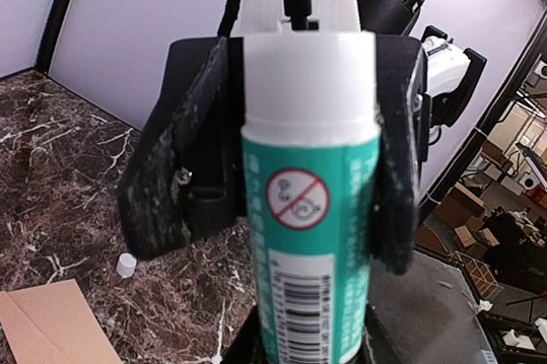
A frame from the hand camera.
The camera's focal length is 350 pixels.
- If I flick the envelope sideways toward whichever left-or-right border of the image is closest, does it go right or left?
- left
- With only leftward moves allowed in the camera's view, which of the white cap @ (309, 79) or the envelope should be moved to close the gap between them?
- the white cap
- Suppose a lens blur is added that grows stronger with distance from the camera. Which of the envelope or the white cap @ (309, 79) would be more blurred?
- the envelope
